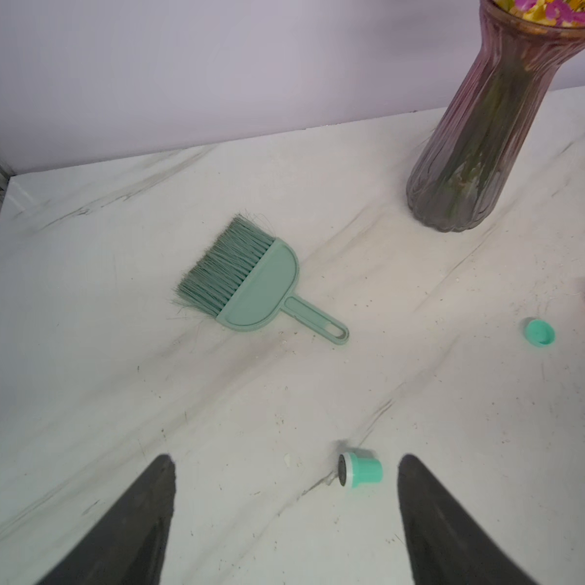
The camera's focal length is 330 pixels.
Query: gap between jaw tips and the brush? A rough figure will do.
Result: Approx. 29 centimeters.
